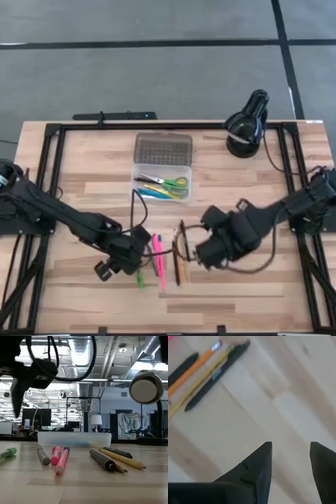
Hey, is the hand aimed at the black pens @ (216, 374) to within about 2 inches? Nope.
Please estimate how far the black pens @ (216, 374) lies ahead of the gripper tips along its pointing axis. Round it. 7 inches.
